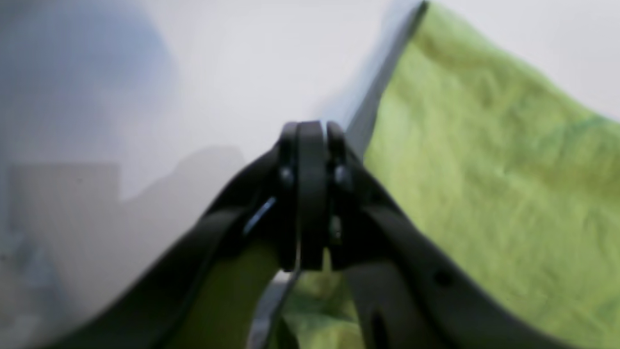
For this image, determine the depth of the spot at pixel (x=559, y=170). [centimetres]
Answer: 19.0 centimetres
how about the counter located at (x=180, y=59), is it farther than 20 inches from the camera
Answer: no
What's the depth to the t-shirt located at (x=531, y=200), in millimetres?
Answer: 194 millimetres
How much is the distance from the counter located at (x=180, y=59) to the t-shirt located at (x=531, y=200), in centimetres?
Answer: 20.5 centimetres
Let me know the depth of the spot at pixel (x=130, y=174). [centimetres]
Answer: 18.1 centimetres
